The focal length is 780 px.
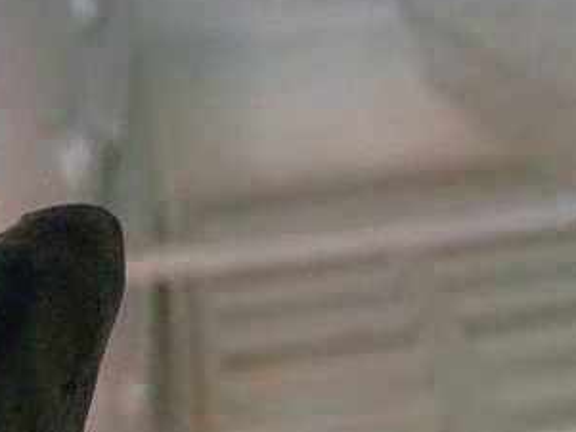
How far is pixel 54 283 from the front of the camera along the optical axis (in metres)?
0.079

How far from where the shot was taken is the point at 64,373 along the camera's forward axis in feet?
0.273

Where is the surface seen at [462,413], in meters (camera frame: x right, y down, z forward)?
(0.098, 0.112, 0.440)

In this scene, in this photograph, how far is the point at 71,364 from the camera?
3.38 inches

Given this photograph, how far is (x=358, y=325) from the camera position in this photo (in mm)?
495

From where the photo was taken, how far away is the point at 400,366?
0.468 metres

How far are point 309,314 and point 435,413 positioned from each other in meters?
0.108

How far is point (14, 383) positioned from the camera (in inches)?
2.75

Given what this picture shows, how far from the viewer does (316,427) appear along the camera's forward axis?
0.441m

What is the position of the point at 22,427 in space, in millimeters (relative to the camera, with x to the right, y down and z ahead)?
(-24, 19, 73)

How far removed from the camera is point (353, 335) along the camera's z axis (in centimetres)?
49.0

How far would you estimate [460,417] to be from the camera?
43.8 centimetres

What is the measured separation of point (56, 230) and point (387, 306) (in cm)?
43.1

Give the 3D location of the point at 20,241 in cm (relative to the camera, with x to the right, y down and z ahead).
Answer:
(-2.8, 0.3, 8.3)
